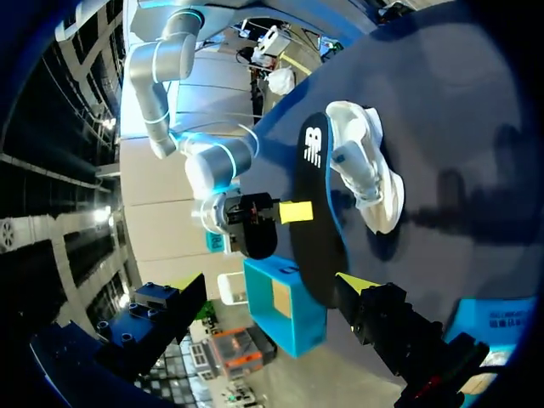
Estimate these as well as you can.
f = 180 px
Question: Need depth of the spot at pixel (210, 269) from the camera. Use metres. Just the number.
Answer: 2.33

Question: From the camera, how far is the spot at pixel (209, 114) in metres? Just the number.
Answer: 1.99

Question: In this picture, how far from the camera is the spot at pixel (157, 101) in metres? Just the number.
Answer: 0.39

